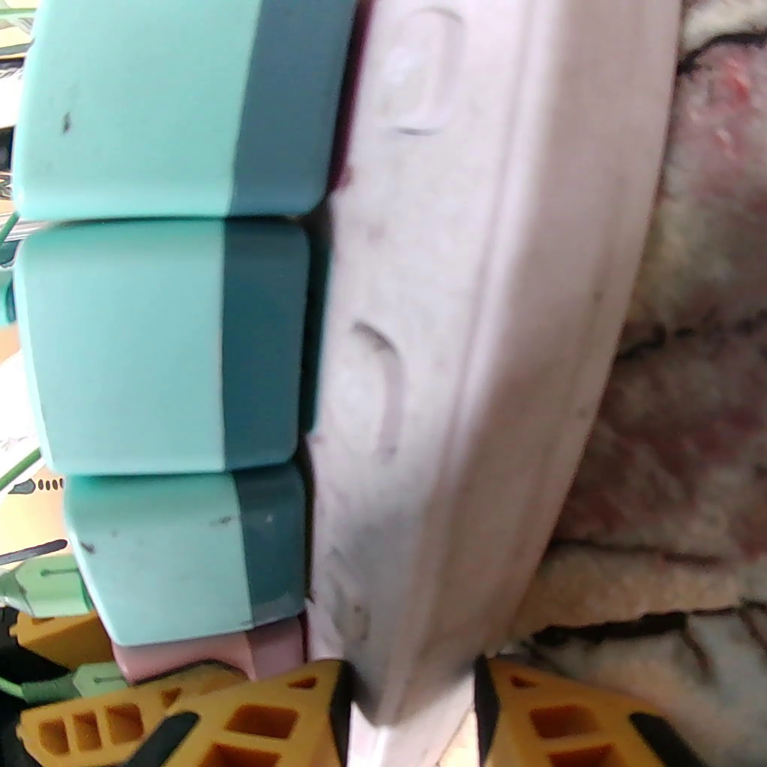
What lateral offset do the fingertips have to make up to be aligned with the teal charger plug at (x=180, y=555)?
46 mm to the left.
